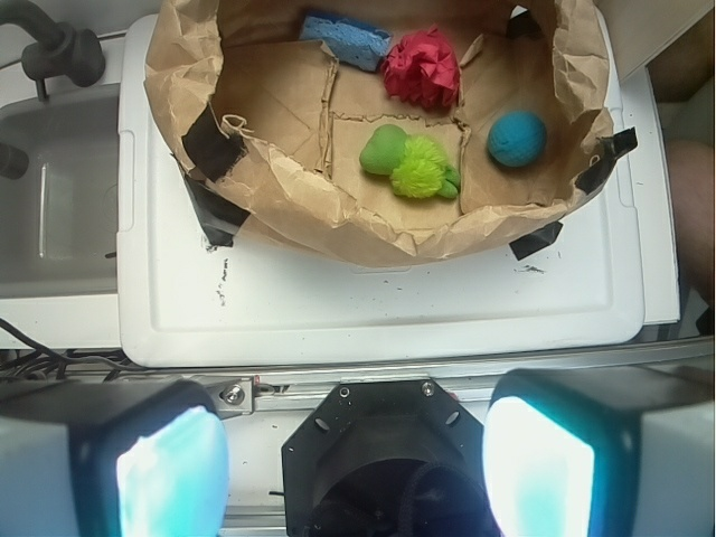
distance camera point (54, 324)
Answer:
29.6 cm
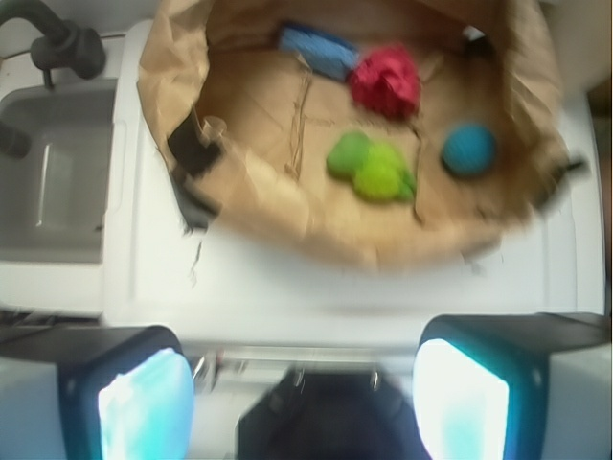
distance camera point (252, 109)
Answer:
27.6 cm
